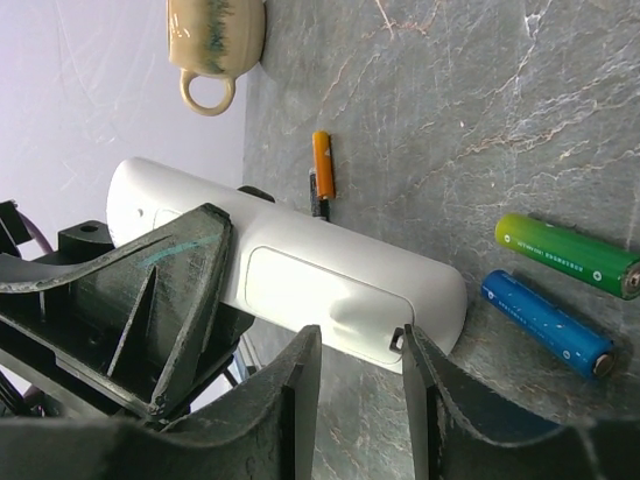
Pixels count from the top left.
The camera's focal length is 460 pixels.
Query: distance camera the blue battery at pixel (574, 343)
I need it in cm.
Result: ~10.8 cm
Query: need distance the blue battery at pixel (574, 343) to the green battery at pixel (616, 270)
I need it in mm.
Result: ~21 mm
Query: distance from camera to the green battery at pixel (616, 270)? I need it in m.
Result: ~0.097 m
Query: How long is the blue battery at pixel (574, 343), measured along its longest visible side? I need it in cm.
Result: ~4.2 cm
